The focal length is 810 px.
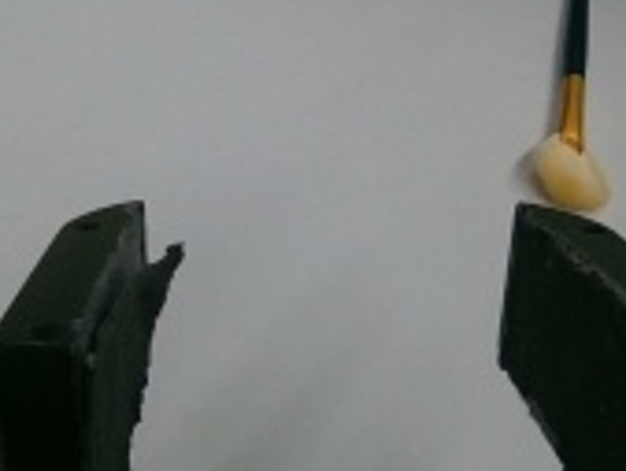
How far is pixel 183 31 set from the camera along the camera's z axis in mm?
262

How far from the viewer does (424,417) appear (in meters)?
0.19

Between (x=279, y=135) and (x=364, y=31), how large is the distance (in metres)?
0.06

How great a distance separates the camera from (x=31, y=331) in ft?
0.24

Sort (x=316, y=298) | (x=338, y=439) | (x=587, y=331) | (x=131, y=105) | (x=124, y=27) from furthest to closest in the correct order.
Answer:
(x=124, y=27) > (x=131, y=105) > (x=316, y=298) > (x=338, y=439) > (x=587, y=331)

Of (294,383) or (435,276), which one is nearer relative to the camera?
(294,383)

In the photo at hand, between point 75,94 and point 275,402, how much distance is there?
0.369 feet

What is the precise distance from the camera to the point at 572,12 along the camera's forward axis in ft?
0.98

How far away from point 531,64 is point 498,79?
17 mm

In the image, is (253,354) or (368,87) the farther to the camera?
(368,87)

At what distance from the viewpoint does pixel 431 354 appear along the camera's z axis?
205mm

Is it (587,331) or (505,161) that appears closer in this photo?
(587,331)

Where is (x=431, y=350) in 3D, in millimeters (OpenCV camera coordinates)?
(29, 29, 206)

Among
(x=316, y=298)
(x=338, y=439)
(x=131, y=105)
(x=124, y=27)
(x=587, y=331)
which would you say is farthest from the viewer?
(x=124, y=27)

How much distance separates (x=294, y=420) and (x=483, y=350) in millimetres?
54

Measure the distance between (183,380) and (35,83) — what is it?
4.21 inches

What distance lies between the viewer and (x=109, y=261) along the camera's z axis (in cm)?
8.7

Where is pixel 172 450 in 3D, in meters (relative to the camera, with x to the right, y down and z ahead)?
(-0.031, 0.047, 0.177)

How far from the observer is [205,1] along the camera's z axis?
27.2cm

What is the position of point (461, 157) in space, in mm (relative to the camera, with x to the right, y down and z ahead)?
(45, -24, 249)

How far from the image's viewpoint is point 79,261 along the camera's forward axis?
0.09 meters

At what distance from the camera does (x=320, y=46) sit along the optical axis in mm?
268
